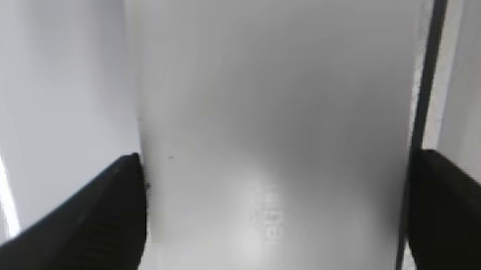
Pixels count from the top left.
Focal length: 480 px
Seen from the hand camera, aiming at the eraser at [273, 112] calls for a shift up.
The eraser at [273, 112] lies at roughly 106 mm from the camera.
